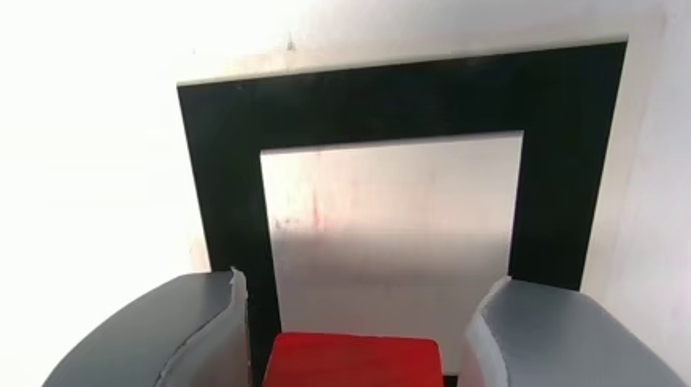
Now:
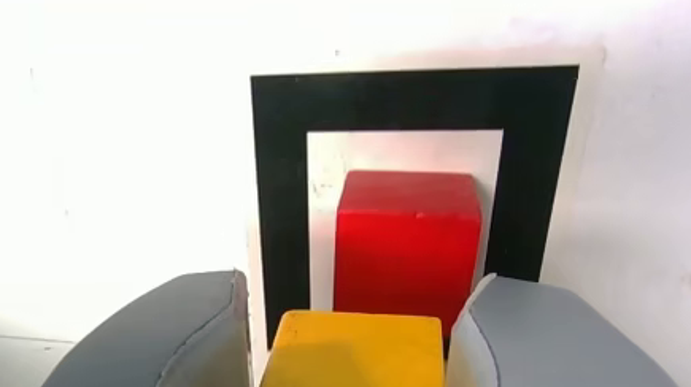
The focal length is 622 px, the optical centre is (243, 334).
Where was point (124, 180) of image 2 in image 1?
[34, 227]
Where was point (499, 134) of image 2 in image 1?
[518, 137]
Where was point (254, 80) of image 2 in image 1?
[183, 90]
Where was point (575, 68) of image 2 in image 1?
[622, 45]
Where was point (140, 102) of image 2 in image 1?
[38, 129]
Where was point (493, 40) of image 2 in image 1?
[505, 12]
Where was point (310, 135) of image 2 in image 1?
[265, 156]
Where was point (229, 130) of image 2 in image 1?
[159, 157]
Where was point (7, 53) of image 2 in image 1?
out of view
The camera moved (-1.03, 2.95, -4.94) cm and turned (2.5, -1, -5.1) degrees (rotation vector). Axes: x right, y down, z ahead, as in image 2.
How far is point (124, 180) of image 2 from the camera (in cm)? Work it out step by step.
In image 1: (34, 227)
Lens distortion: small
Corrected for the turn = (34, 227) rotated by (-2.5, 1, 5.1) degrees = (56, 238)
Shift in x = 56 - 124 = -68 px
Pixels from centre = 56 - 243 = -187 px
Depth = (focal length * move right - pixels from centre * move ahead) / shift = (622 * (-1.03) - (-187) * (-4.94)) / (-68) = (-640.66 - 923.78) / (-68) = -1564.44 / (-68) = 23.0 cm
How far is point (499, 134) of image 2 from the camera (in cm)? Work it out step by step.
In image 1: (518, 137)
Lens distortion: small
Corrected for the turn = (518, 137) rotated by (-2.5, 1, 5.1) degrees = (543, 190)
Shift in y = 190 - 134 = 56 px
Pixels from centre = 190 - 334 = -144 px
Depth = (focal length * move down - pixels from centre * move ahead) / shift = (622 * 2.95 - (-144) * (-4.94)) / 56 = (1834.9 - 711.36) / 56 = 1123.54 / 56 = 20.1 cm
